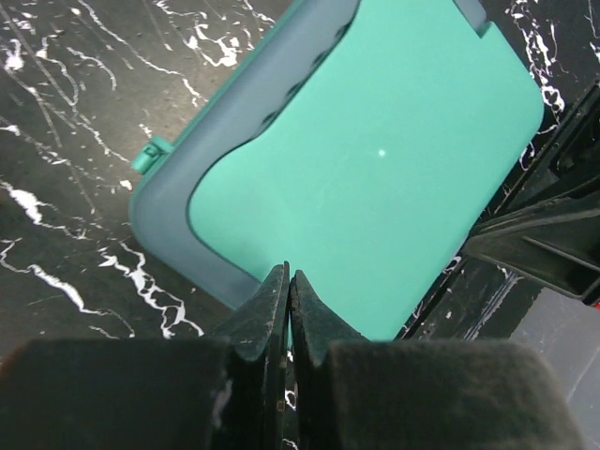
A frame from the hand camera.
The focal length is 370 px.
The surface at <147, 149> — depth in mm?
Around 173 millimetres
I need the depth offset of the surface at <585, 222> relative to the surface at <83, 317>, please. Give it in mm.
Around -71 millimetres
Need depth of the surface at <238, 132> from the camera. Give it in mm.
Around 159 millimetres
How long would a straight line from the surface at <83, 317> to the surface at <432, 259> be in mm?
Around 261 millimetres
